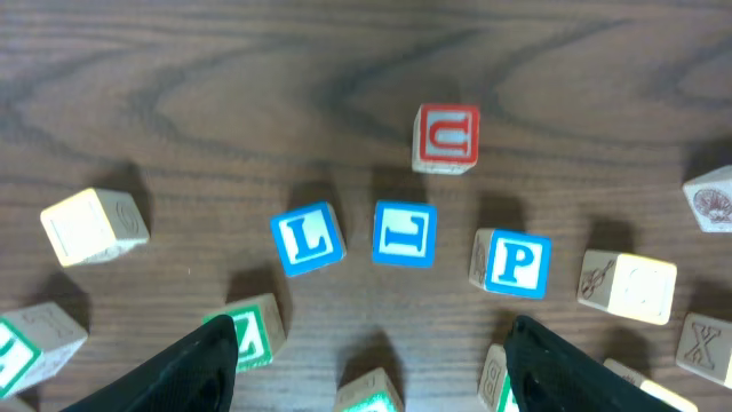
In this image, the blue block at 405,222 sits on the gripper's right.
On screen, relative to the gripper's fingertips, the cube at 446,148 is higher.
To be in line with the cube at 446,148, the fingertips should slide 4.0 centimeters to the right.
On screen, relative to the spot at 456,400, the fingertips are higher.
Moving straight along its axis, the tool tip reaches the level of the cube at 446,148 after 11.0 centimeters.
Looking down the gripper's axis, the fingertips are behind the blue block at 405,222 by 9.1 centimeters.
